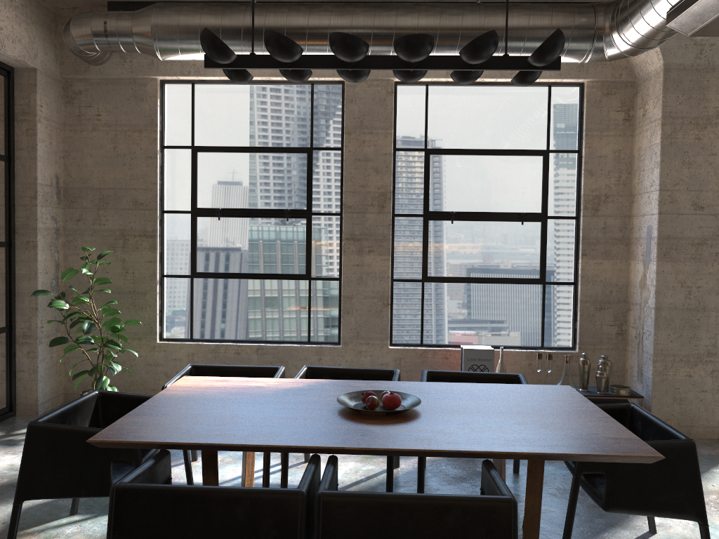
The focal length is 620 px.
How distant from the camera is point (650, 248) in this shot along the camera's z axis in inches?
212

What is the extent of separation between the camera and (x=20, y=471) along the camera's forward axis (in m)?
2.94

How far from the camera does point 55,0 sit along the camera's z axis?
5.71 meters

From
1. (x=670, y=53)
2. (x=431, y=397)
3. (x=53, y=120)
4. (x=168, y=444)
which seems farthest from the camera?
(x=53, y=120)

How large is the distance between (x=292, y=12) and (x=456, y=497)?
4.27 meters

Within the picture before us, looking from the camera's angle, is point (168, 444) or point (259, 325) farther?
point (259, 325)

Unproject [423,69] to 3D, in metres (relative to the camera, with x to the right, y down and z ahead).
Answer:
(0.32, -1.02, 3.16)

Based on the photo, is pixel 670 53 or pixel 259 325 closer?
pixel 670 53

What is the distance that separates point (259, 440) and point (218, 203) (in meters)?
3.75

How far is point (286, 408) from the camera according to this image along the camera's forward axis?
3.18 m

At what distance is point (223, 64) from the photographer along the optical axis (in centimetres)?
318

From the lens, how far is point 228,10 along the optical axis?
5.17 m

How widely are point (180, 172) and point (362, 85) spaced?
1.94m

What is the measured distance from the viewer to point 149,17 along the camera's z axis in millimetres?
5177

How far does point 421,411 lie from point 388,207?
9.93ft

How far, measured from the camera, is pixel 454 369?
234 inches

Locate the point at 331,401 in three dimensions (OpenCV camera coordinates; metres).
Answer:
(-0.15, 0.71, 3.34)

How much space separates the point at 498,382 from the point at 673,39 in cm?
322

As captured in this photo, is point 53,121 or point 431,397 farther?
point 53,121

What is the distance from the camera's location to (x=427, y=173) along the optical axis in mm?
5934

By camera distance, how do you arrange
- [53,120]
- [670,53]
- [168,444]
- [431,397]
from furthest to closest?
1. [53,120]
2. [670,53]
3. [431,397]
4. [168,444]

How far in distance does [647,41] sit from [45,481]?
4.93 m

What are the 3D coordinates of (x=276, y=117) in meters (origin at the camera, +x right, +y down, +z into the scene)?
(-0.80, -1.46, 5.98)
